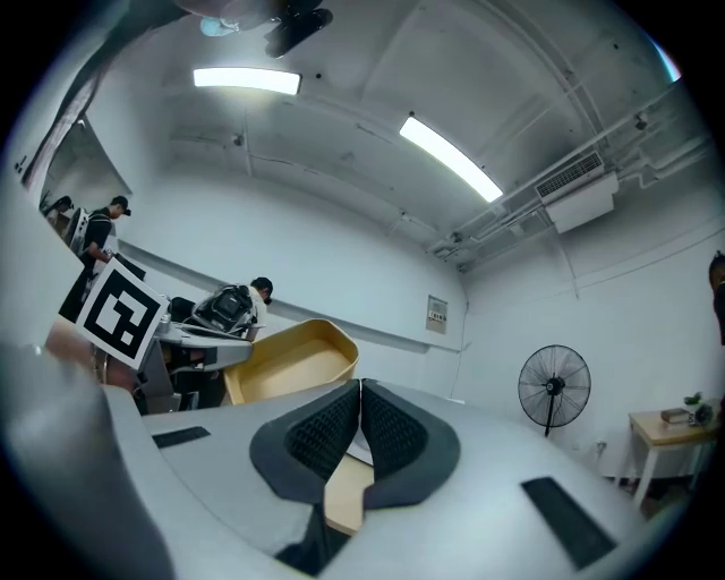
Estimate how far from the lens point (324,306) is.
A. 10.2 ft
B. 4.3 ft
C. 6.6 ft
C.
From this vantage point, how far off is point (441,327)?
A. 2.9 ft
B. 5.0 ft
C. 15.0 ft
D. 8.7 ft
D.
Less than 10 ft between the lens and point (344,290)?
A. No
B. Yes
B.
Is the camera closer to point (256,267) than to point (361,286)?
A. Yes
B. No
A.
What distance separates point (265,152) from the camera?
A. 3.0 ft
B. 1.5 ft
C. 6.2 ft
C.
So how far away from us is point (322,233) in this picture?
A. 21.2 ft
B. 12.4 ft
C. 7.3 ft
C.
